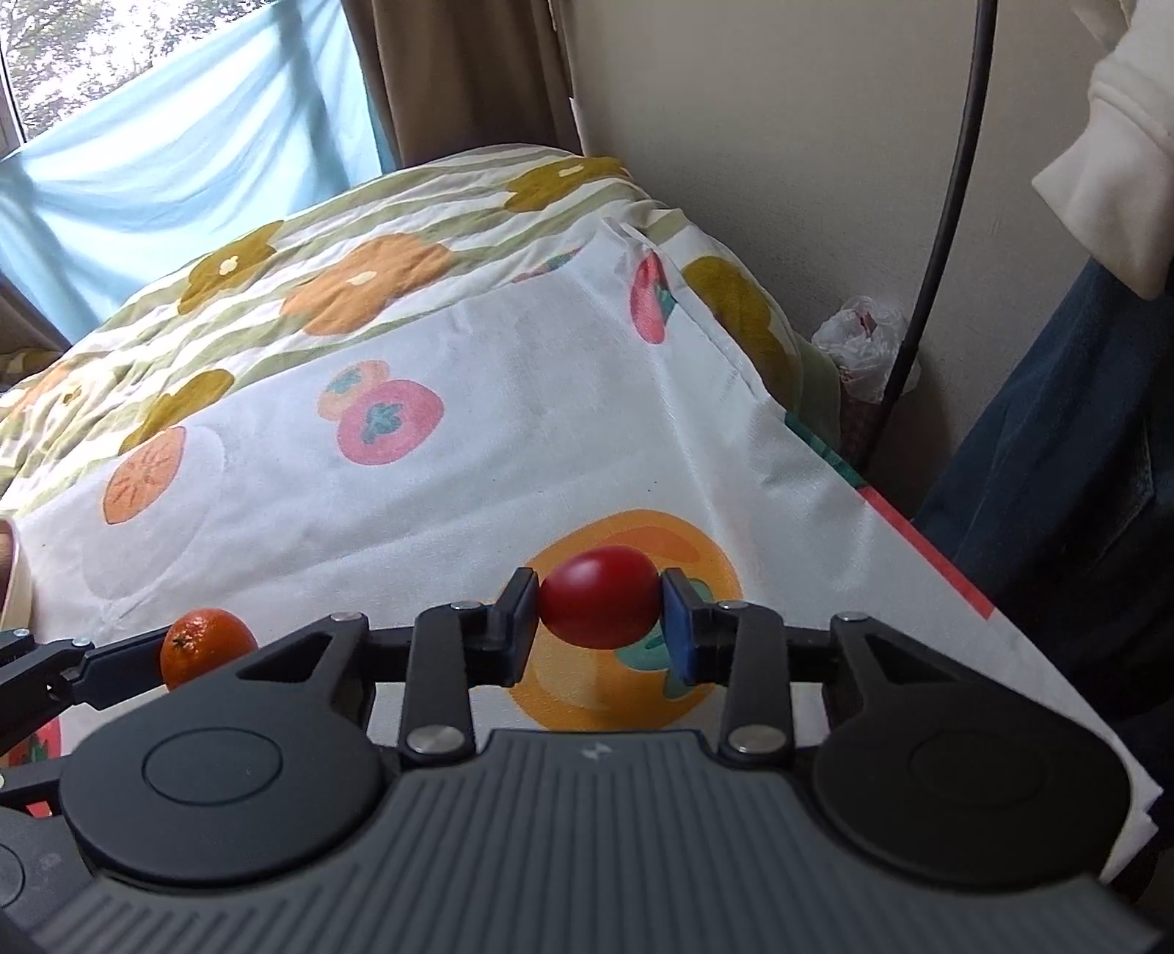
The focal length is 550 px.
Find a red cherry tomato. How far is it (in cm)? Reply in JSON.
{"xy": [601, 597], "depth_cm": 12.6}
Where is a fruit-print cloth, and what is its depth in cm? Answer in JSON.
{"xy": [552, 415], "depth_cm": 25.6}
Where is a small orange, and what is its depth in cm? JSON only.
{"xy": [202, 641], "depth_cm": 12.5}
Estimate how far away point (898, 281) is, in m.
0.63
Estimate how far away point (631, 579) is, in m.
0.13
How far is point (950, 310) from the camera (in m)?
0.57
